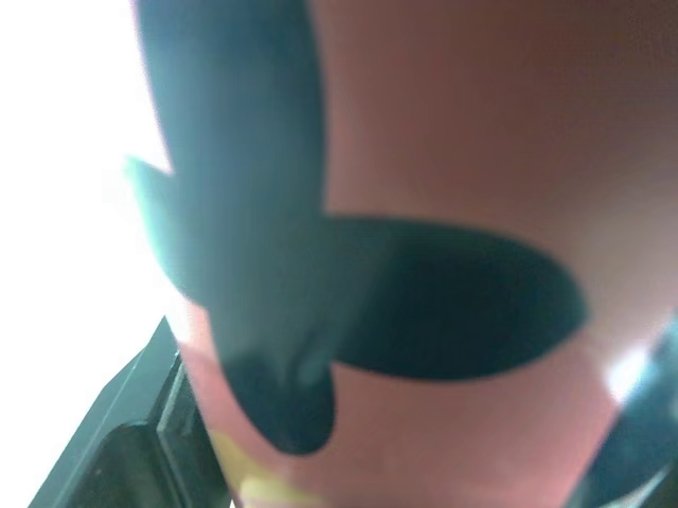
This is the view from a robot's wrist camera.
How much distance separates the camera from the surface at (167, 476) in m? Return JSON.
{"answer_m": 0.063}

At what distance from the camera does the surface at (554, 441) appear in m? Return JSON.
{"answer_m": 0.068}

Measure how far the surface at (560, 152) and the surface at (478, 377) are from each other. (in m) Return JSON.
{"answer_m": 0.033}

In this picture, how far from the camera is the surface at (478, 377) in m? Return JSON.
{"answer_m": 0.060}

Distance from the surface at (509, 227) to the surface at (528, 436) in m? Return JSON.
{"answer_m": 0.039}

